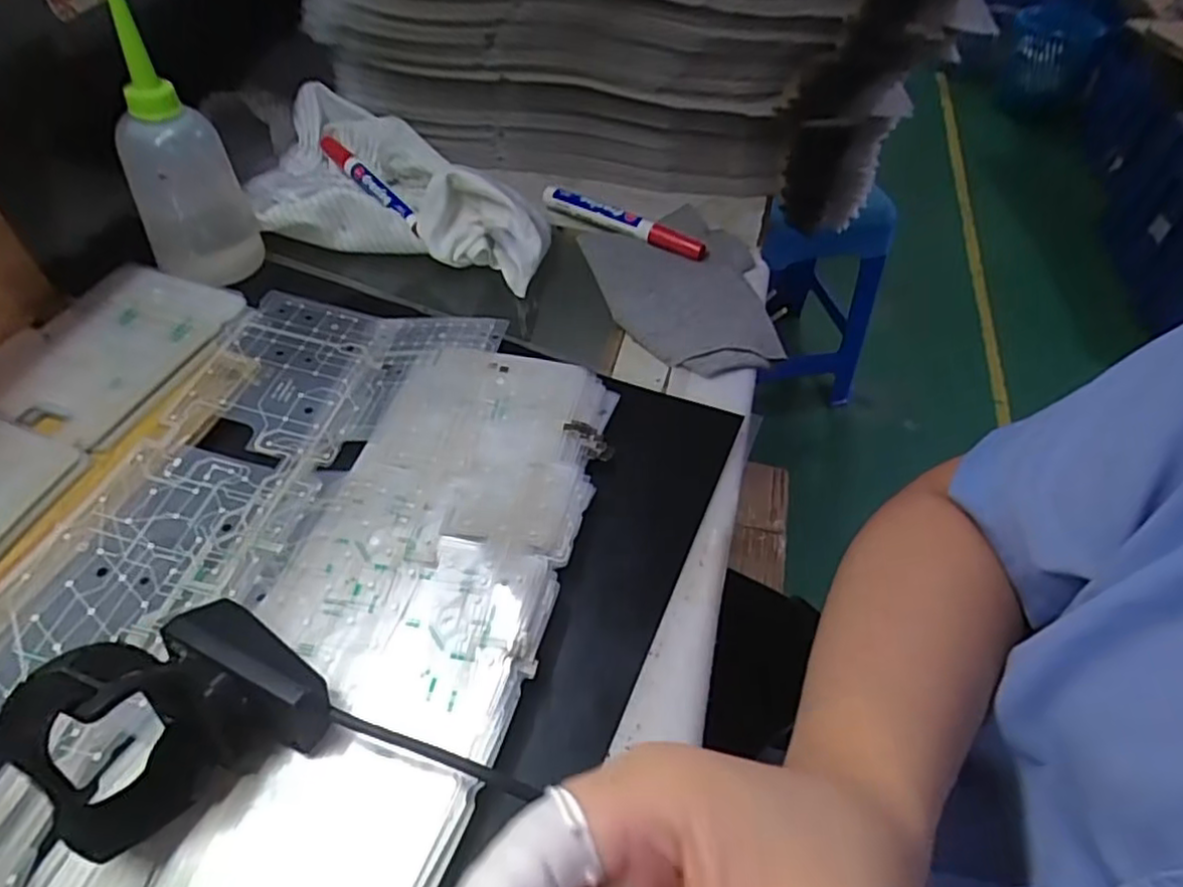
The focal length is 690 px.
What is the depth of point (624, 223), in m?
0.515
